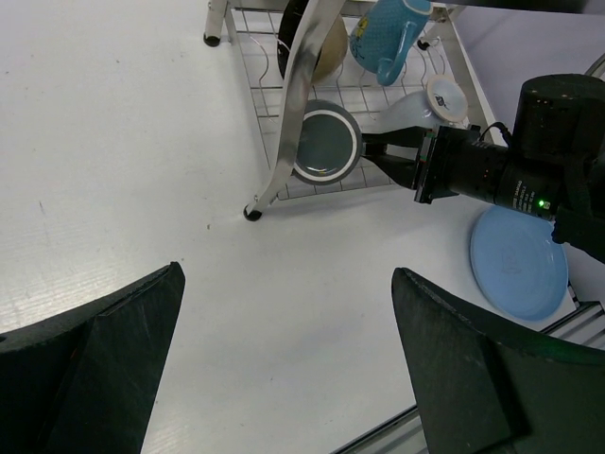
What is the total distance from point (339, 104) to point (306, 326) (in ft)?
1.107

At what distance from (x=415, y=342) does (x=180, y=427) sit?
37.8 cm

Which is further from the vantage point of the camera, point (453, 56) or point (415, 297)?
point (453, 56)

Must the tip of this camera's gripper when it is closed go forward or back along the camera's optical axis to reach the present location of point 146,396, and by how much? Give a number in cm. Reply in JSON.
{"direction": "back", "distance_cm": 3.4}

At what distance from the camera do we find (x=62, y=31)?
0.461 meters

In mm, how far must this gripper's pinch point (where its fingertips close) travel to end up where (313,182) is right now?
250

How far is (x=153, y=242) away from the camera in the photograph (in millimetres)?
439

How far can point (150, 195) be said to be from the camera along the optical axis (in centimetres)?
45.1

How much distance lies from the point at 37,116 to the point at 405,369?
22.14 inches

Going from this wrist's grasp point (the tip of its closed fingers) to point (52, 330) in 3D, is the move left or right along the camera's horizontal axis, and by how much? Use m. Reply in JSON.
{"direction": "left", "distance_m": 0.050}

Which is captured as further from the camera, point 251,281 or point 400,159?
point 251,281

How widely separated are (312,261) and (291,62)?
28.0 centimetres

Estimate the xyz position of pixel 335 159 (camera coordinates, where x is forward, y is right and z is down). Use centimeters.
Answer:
(38.6, 3.5, -7.3)

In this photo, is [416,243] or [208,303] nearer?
[208,303]

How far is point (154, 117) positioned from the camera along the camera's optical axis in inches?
18.68

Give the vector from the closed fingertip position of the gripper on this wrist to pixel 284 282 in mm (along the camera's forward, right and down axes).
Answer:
(331, -16, 51)

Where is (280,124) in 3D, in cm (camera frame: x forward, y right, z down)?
(32.2, -1.8, -9.1)

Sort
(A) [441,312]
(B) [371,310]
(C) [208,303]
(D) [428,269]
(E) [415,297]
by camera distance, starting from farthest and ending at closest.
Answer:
(D) [428,269]
(B) [371,310]
(C) [208,303]
(E) [415,297]
(A) [441,312]

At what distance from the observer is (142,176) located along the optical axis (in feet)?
1.485

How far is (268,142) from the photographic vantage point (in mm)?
517

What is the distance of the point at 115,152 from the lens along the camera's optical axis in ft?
1.471

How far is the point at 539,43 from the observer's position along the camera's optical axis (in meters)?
0.635

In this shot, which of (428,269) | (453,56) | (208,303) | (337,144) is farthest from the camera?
(453,56)

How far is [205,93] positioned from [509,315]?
0.566 meters

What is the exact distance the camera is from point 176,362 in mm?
417

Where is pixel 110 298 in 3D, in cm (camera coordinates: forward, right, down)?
(10.6, -5.5, 2.0)

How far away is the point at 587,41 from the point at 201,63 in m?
0.593
